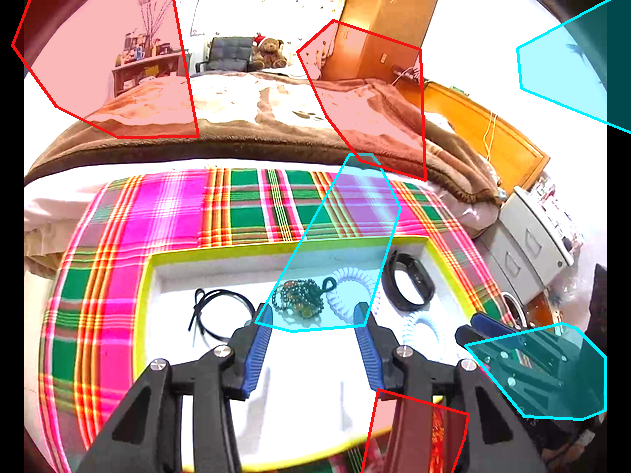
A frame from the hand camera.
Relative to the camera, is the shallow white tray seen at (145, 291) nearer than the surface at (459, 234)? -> yes
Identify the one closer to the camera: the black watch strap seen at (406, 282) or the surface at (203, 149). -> the black watch strap seen at (406, 282)
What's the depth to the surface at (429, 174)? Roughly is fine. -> 514 mm
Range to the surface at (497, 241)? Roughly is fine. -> 713 mm
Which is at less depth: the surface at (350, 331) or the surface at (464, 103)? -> the surface at (350, 331)
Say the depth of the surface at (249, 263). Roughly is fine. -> 178 mm
